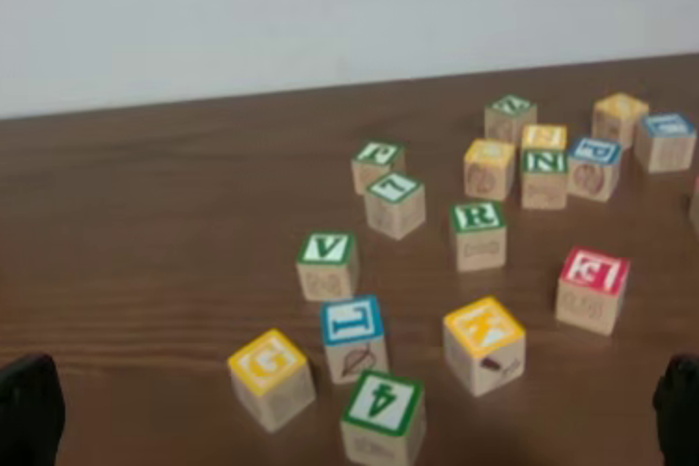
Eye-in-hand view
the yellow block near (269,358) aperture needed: 0.03m.
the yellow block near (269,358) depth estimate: 0.30m.
